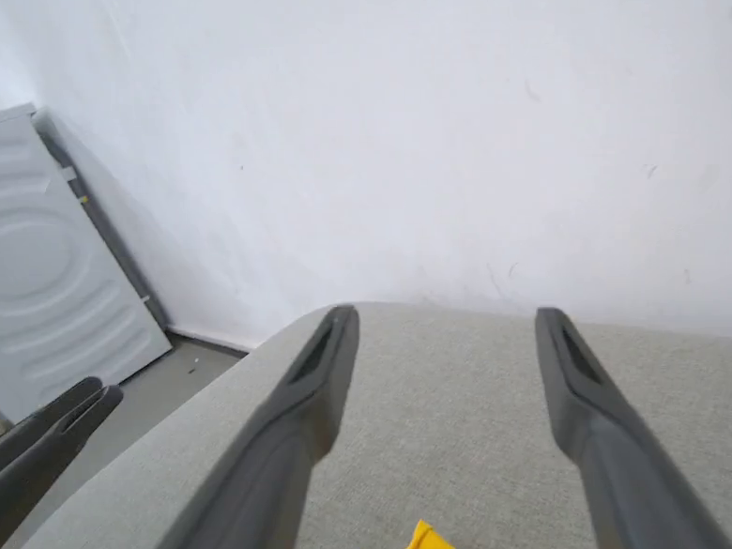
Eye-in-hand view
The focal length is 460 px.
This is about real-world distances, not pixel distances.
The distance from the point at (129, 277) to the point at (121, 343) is 20.7 cm.
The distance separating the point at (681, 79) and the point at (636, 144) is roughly 7.8 cm.
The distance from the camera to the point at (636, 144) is 44.8 cm.
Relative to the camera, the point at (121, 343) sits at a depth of 157.6 cm.
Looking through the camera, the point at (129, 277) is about 157.3 cm away.
